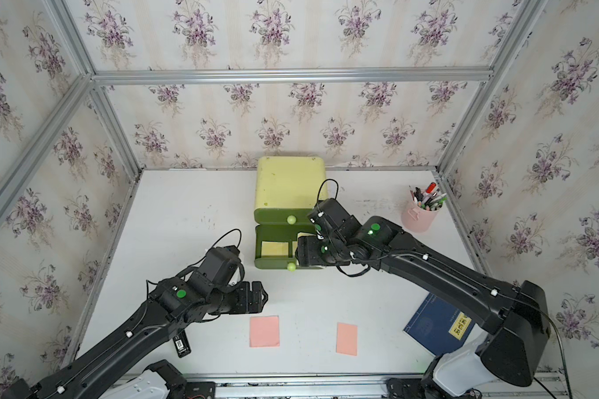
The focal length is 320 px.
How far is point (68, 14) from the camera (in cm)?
82.4
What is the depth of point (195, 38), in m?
0.90
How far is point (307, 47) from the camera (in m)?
0.93
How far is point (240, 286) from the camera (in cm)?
68.7
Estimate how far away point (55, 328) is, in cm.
82.9
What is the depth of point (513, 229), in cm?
93.9
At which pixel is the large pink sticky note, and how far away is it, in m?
(264, 332), 0.847 m
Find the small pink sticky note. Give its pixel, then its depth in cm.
(346, 333), 85.4 cm
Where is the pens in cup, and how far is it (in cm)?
(431, 198), 101.5 cm
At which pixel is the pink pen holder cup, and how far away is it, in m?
(414, 218), 0.998 m
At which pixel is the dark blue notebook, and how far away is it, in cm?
(430, 326), 84.7 cm
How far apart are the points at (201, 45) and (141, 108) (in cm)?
30.0
